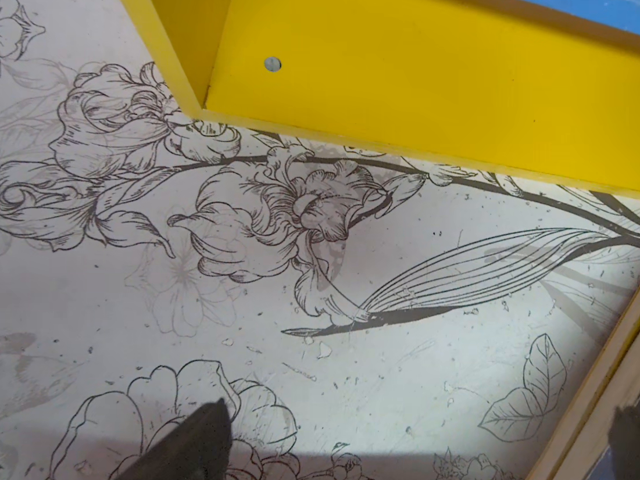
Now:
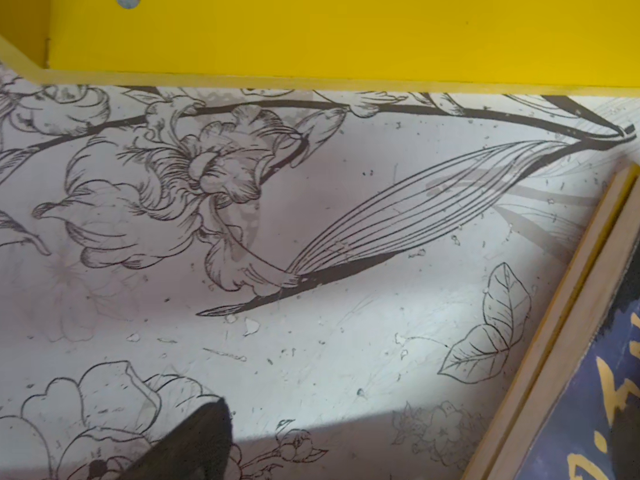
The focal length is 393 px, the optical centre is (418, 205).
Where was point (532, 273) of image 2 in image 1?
[570, 348]
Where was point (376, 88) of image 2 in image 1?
[452, 163]
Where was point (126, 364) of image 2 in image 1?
[218, 364]
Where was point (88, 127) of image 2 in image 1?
[221, 158]
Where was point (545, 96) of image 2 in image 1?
[593, 191]
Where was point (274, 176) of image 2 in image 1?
[360, 223]
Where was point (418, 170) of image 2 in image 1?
[479, 238]
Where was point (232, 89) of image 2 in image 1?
[337, 146]
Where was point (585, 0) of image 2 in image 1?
[634, 117]
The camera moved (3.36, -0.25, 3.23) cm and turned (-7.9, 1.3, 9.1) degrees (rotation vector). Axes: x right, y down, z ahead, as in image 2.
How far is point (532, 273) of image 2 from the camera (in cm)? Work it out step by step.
Same point in image 1: (570, 348)
Lens distortion: small, but non-square pixels can throw off triangulation
Depth ≈ 22.4 cm
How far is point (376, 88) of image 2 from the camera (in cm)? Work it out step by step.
Same point in image 1: (452, 163)
Lens distortion: small, but non-square pixels can throw off triangulation
Depth ≈ 22.0 cm
